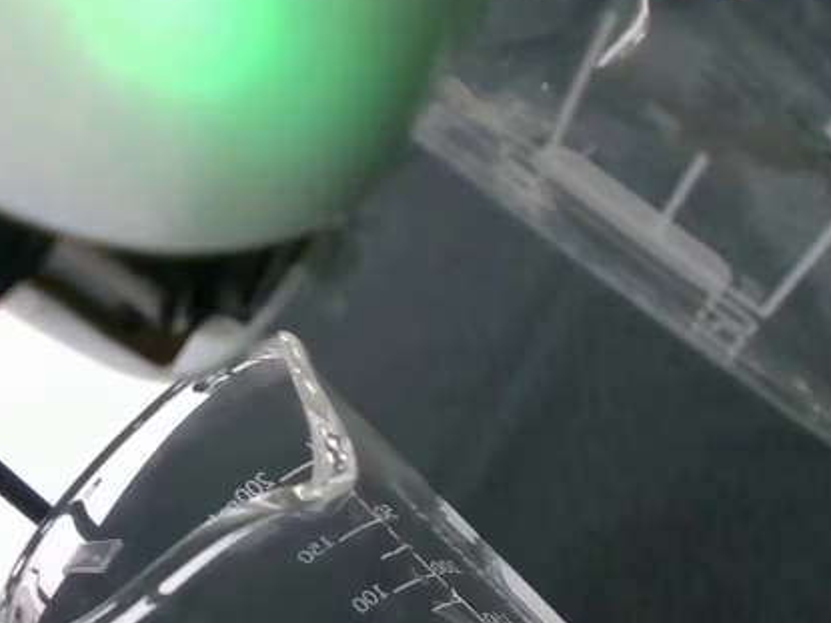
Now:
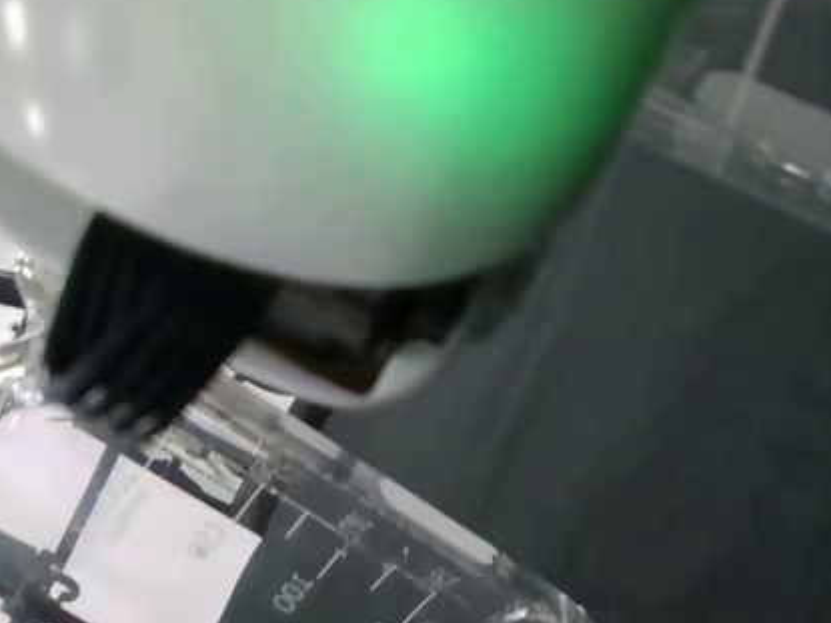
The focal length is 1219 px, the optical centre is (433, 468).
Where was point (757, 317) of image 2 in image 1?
[793, 449]
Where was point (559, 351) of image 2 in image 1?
[569, 362]
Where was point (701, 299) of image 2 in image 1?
[734, 395]
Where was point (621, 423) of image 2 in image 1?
[644, 484]
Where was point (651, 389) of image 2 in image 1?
[678, 464]
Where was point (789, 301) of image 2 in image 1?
[826, 450]
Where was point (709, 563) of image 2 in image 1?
out of view
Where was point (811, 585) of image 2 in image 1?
out of view
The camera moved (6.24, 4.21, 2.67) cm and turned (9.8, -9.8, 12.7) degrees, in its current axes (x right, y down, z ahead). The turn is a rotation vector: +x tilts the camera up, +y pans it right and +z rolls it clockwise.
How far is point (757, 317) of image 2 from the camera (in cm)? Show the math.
Same point in image 1: (793, 449)
Lens distortion: small
Without the rotation = (793, 449) rotated by (-9.8, 9.8, -12.7) degrees = (1046, 554)
Parallax in x = 1046 - 757 = 289 px
Pixels from centre = 1046 - 433 = 613 px
Depth = (focal length * move right - pixels from centre * move ahead) / parallax = (1219 * 6.24 - 613 * 2.67) / 289 = (7606.56 - 1636.71) / 289 = 5969.85 / 289 = 20.7 cm
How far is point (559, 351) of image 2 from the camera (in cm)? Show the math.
Same point in image 1: (569, 362)
Lens distortion: small
Without the rotation = (569, 362) rotated by (-9.8, 9.8, -12.7) degrees = (780, 518)
Parallax in x = 780 - 559 = 221 px
Pixels from centre = 780 - 433 = 347 px
Depth = (focal length * move right - pixels from centre * move ahead) / parallax = (1219 * 6.24 - 347 * 2.67) / 221 = (7606.56 - 926.49) / 221 = 6680.07 / 221 = 30.2 cm
